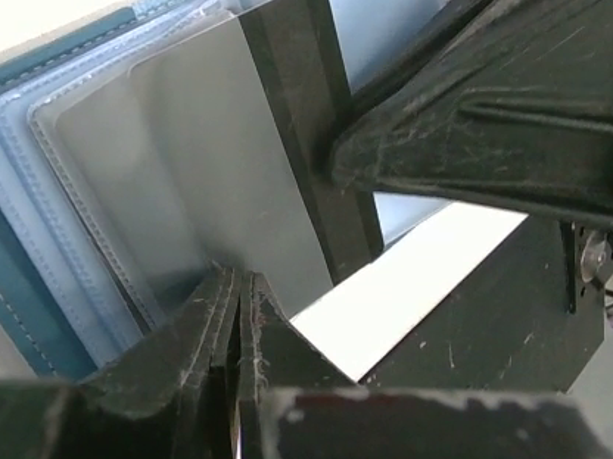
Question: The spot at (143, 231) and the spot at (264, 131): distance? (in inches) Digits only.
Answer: 1.5

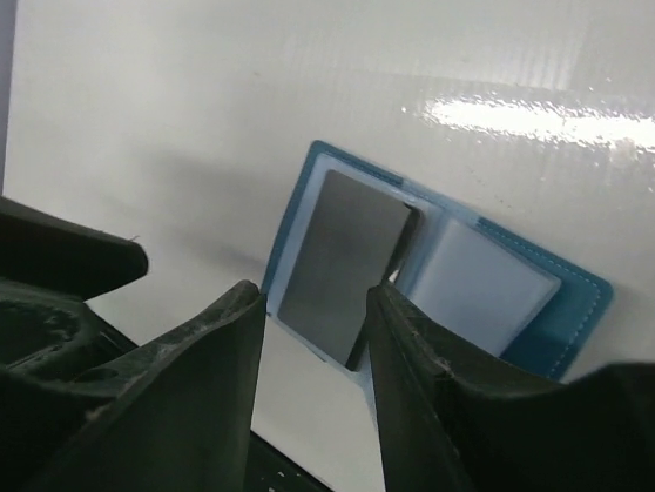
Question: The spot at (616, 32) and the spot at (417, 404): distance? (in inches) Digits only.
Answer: 6.4

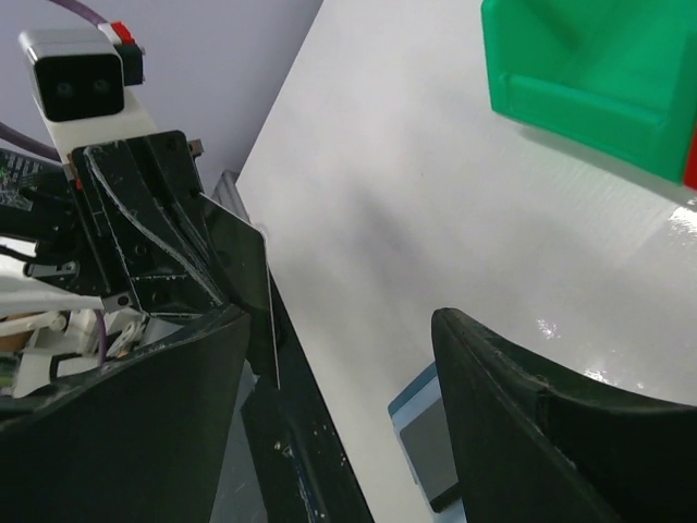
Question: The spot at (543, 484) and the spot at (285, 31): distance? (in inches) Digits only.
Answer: 27.4

